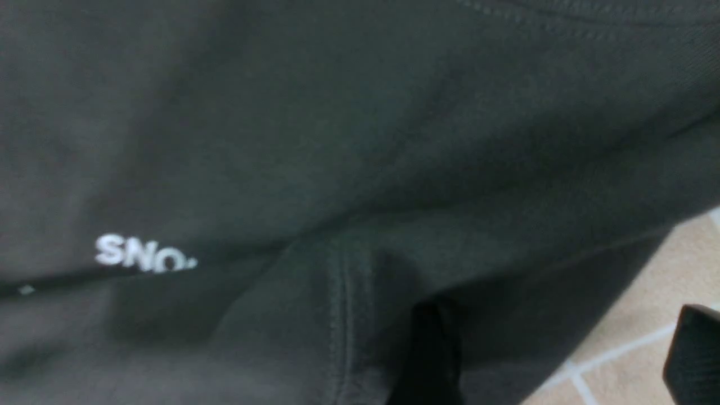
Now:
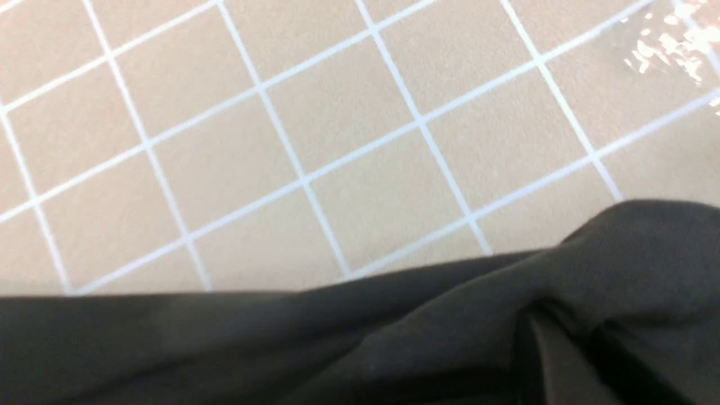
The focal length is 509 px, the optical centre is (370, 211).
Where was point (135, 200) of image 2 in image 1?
out of view
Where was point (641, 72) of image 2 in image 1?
out of view
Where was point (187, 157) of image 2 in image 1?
out of view
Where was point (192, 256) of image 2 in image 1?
out of view
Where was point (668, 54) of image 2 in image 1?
out of view
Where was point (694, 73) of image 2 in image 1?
out of view
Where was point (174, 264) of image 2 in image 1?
out of view
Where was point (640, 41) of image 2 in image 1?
out of view
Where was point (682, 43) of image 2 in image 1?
out of view
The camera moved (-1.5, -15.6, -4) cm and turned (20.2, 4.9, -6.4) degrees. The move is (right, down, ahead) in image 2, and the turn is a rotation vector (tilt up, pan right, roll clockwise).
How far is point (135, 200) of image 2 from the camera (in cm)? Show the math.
In image 1: out of view, so can't triangulate
Depth by eye ~ 18.5 cm
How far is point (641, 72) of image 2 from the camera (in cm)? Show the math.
In image 1: out of view, so can't triangulate
Depth by eye ~ 17.7 cm
